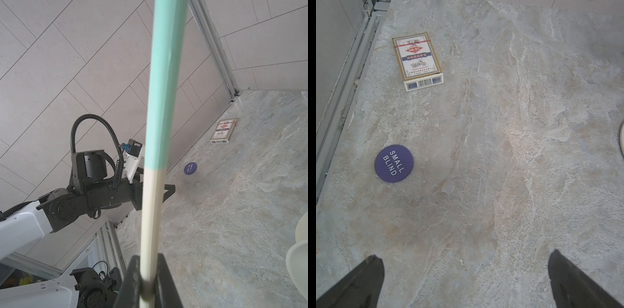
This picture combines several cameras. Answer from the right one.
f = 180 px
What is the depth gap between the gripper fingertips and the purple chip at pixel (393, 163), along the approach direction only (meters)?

0.134 m.

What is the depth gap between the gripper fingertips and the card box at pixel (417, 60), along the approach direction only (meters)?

0.240 m.

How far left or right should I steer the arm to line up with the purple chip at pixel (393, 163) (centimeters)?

Left by 9.2 cm.

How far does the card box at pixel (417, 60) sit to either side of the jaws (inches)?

Left by 2.9 in.

